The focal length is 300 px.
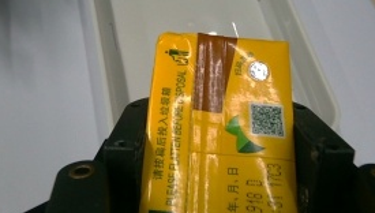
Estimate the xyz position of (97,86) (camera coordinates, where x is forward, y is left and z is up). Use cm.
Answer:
(29.7, 9.1, 2.0)

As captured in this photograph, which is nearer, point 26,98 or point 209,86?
point 209,86

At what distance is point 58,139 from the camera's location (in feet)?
0.909

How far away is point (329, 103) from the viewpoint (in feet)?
0.913

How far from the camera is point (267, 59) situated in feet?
0.300

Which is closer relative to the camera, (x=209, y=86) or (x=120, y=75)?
(x=209, y=86)

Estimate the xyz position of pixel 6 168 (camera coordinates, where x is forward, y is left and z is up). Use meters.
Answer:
(0.265, 0.164, -0.056)

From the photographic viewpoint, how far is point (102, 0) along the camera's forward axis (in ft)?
1.048

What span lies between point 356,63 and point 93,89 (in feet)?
0.942

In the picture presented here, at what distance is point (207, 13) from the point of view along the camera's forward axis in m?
0.330

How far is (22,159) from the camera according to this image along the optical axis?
0.269 meters

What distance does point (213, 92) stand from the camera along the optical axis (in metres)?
0.087

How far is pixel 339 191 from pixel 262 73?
1.52 inches

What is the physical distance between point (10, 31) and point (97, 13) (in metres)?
0.103

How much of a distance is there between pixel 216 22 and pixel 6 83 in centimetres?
22.7

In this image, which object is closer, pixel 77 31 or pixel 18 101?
pixel 18 101

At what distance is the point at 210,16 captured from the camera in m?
0.329

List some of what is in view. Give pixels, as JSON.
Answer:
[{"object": "yellow drink carton", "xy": [220, 139]}]
